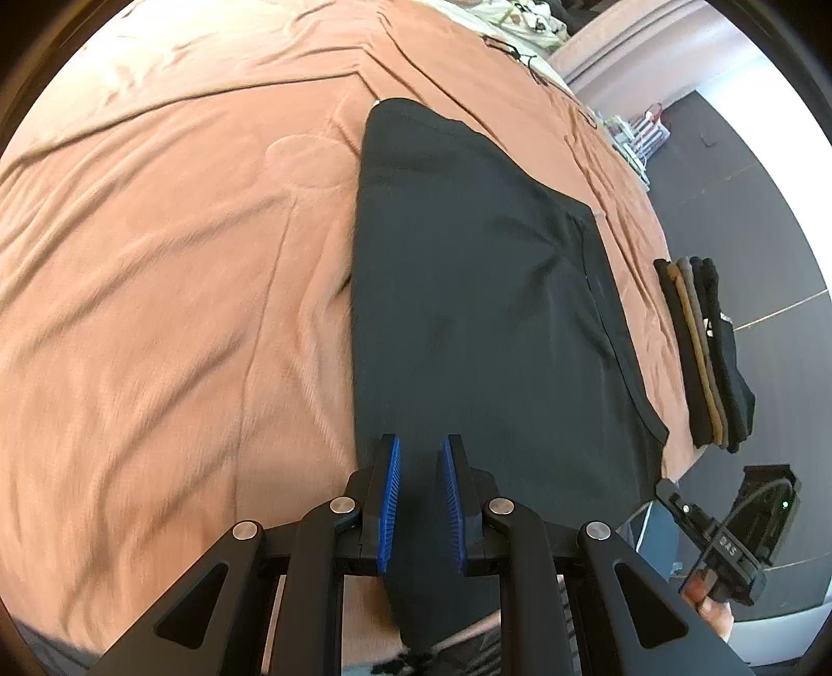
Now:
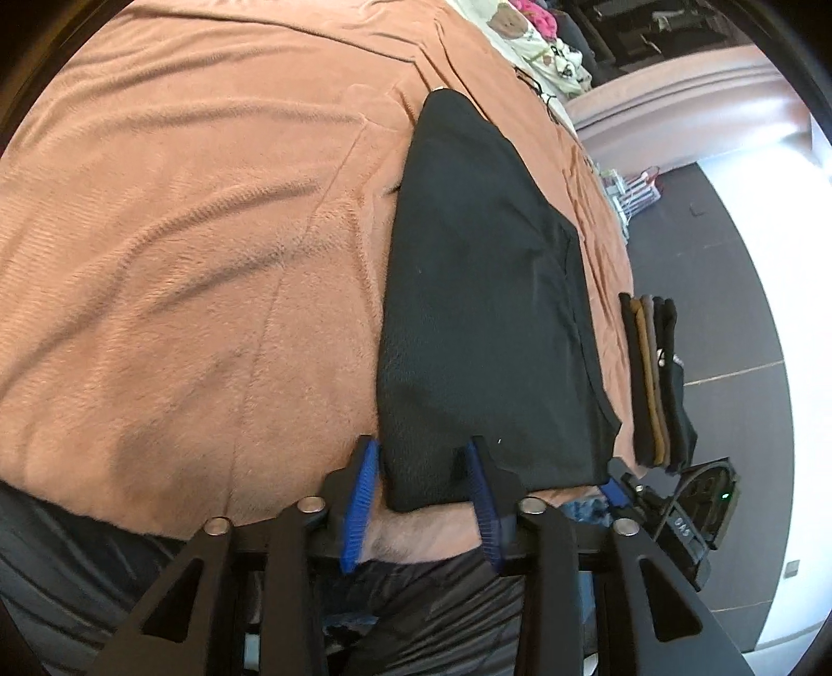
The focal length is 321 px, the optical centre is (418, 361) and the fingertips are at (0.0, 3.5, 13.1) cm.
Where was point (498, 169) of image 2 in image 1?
[476, 180]
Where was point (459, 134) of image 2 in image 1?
[414, 160]
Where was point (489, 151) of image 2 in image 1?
[458, 161]
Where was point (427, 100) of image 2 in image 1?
[367, 124]
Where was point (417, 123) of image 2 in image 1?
[360, 166]
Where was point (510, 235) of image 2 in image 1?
[508, 262]
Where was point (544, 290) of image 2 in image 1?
[564, 312]
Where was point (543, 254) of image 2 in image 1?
[555, 262]
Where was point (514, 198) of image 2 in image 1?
[505, 208]
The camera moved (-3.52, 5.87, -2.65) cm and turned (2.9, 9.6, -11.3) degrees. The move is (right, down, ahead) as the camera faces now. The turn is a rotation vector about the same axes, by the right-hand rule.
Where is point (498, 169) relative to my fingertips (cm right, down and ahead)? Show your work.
Same point in image 1: (476, 180)
Lens distortion: too large to triangulate
Depth by eye ≈ 21.9 cm
Right of the camera ≈ 6.5 cm
Down from the camera ≈ -15.4 cm
From the fingertips = (right, down, depth) - fingertips = (6.5, -15.4, 21.9) - (0.0, 3.5, 13.1) = (6.5, -18.9, 8.8) cm
If I closed now, would that point be between the fingertips? no
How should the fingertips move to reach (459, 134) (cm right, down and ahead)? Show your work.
Same point in image 1: (414, 160)
Lens distortion: too large to triangulate
Depth by eye ≈ 19.5 cm
Right of the camera ≈ 3.1 cm
Down from the camera ≈ -16.9 cm
From the fingertips = (right, down, depth) - fingertips = (3.1, -16.9, 19.5) - (0.0, 3.5, 13.1) = (3.1, -20.4, 6.4) cm
If I closed now, would that point be between the fingertips? no
